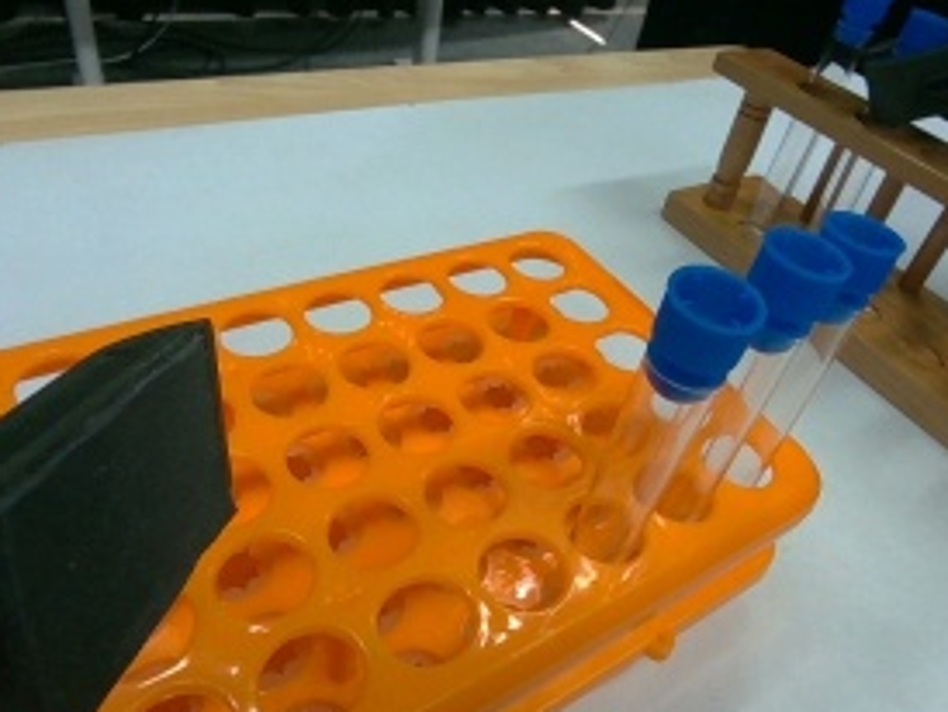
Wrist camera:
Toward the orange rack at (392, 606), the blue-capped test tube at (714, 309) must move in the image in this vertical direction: down.
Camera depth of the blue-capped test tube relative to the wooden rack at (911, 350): closer.
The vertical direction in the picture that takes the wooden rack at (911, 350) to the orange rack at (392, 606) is down.
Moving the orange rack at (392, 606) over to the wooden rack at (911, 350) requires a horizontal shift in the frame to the right.
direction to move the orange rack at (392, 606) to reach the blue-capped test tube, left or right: right
